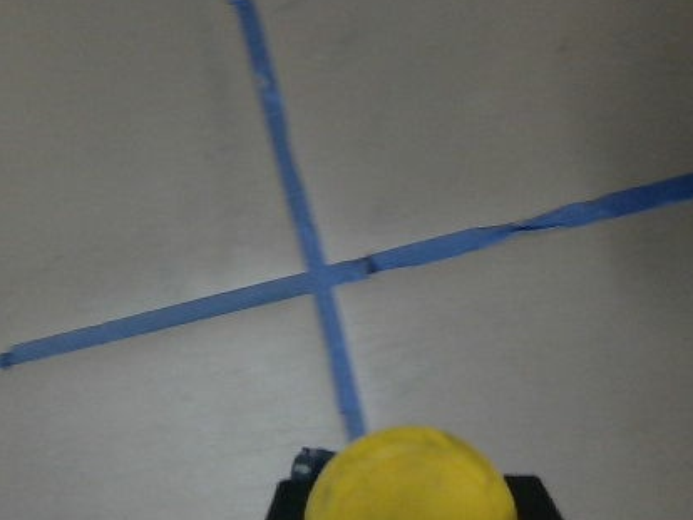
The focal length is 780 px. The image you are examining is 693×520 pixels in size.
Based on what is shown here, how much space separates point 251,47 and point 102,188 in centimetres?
10.2

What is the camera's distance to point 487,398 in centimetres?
33.6

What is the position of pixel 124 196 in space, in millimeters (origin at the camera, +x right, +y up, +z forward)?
(-107, 31, 375)

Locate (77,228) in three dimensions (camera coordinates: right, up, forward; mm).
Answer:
(-133, 16, 385)

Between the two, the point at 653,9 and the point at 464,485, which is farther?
the point at 653,9

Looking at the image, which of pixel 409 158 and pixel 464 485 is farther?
pixel 409 158

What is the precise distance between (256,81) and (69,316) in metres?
0.155

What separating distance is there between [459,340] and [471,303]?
0.056 ft

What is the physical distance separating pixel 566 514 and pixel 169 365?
0.194 m

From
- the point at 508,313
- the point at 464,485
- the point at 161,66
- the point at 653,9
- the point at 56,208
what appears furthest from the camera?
the point at 56,208

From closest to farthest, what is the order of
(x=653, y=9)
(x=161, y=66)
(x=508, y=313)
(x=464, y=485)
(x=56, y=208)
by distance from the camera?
(x=464, y=485) → (x=653, y=9) → (x=508, y=313) → (x=161, y=66) → (x=56, y=208)

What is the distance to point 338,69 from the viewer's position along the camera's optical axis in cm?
33.6

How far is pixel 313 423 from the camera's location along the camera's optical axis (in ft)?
1.188

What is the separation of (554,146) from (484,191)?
0.034 metres

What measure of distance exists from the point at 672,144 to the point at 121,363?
272 mm

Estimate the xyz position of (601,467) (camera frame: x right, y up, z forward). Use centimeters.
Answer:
(10.6, -8.7, 32.6)

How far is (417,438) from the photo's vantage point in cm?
14.1

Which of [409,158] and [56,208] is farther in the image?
[56,208]

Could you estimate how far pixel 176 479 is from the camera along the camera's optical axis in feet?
1.273

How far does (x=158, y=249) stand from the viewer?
0.374 meters

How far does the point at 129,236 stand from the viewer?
378 millimetres

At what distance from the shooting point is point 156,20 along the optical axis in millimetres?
358

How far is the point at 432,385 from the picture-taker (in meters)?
0.343
